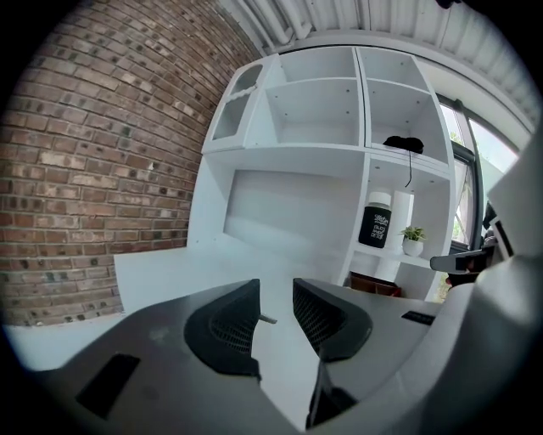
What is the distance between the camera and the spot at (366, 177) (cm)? approx. 27.7 cm
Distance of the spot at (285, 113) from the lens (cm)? approx. 56.4 cm
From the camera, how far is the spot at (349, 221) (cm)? approx. 55.4 cm
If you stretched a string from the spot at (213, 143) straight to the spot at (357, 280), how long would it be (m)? approx. 0.811 m
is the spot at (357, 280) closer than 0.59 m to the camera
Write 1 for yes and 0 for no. 1
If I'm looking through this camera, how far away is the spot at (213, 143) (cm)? approx. 51.5 cm
